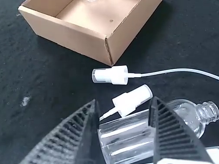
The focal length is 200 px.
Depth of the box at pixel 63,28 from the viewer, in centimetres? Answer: 25.1 centimetres
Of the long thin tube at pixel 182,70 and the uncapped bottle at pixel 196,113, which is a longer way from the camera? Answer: the long thin tube
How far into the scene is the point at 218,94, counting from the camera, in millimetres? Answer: 212 millimetres
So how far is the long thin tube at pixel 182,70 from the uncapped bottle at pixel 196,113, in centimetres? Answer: 6.9 centimetres
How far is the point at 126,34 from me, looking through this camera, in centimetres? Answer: 25.3 centimetres
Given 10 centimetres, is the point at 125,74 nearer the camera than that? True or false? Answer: false
